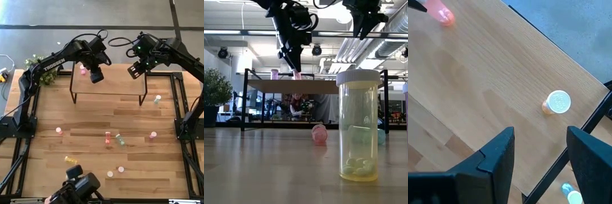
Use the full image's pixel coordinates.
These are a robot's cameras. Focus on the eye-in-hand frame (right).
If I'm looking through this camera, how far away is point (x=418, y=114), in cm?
41.7 centimeters
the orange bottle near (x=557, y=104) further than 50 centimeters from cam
no
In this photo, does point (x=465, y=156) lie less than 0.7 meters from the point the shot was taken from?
yes
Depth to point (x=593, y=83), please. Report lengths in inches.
10.5 inches
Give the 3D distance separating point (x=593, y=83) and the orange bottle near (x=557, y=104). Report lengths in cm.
10.3 centimeters
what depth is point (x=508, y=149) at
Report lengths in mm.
78 millimeters
